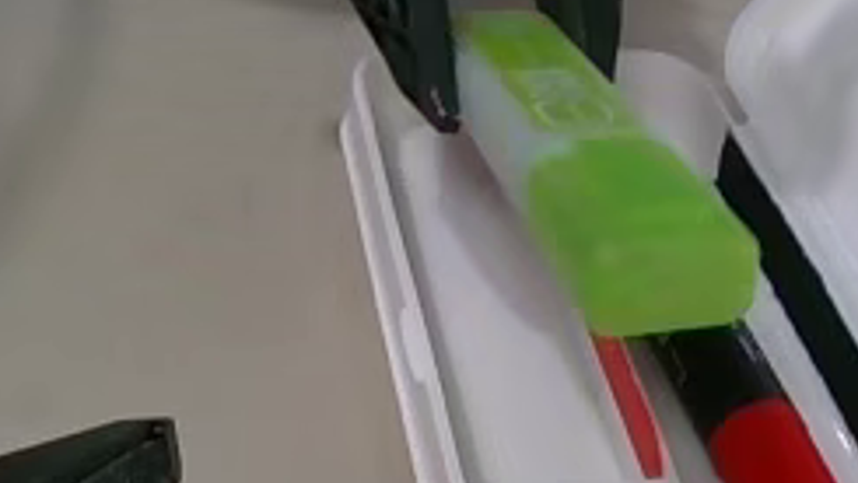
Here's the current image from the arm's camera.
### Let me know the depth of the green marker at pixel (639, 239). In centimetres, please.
Approx. 21.0 cm

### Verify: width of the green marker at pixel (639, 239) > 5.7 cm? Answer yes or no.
No

